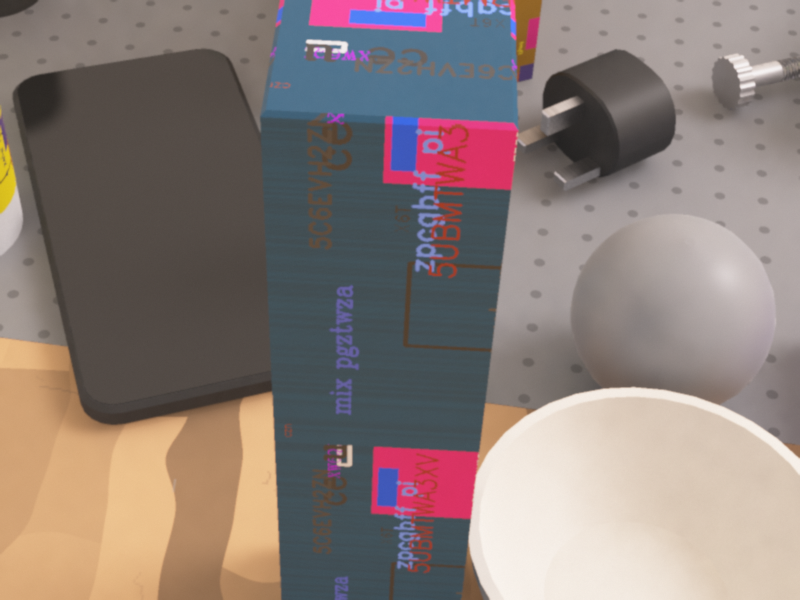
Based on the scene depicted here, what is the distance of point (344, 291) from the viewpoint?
0.243m

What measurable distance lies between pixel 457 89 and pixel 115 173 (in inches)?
10.46

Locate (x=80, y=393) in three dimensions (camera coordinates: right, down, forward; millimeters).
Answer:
(-90, 26, 403)

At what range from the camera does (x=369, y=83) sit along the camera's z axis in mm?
222

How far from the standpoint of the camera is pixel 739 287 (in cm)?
37.9

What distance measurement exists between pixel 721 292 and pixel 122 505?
0.557 feet

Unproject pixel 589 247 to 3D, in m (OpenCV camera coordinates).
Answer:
(0.061, -0.017, 0.463)

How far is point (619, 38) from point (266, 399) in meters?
0.220

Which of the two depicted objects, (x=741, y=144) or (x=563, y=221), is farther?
(x=741, y=144)

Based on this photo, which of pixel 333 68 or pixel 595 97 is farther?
pixel 595 97

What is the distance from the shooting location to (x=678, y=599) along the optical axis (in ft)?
1.203

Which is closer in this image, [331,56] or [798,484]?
[331,56]

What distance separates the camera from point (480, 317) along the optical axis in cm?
24.6

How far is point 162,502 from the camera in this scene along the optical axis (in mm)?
387

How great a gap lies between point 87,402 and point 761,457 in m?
0.184

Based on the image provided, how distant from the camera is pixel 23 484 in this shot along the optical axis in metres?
0.390

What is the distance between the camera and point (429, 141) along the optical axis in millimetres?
219
